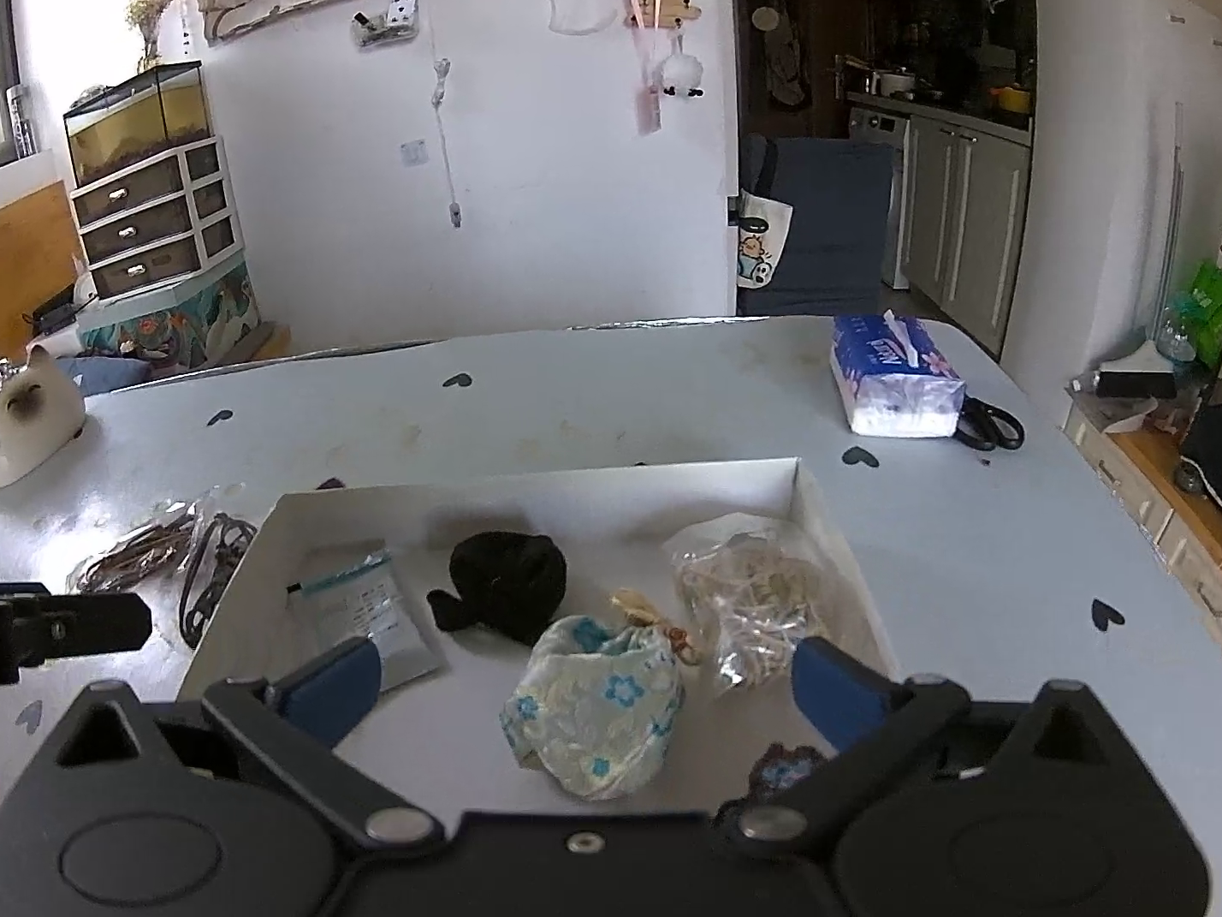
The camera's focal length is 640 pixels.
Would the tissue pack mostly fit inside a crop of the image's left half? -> no
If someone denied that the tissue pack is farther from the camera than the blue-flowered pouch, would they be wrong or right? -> wrong
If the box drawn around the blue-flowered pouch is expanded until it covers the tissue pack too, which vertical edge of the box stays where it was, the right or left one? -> left
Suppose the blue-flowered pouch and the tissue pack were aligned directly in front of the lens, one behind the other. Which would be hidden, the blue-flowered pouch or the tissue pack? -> the tissue pack
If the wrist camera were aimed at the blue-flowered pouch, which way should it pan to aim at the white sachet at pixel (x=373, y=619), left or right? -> left
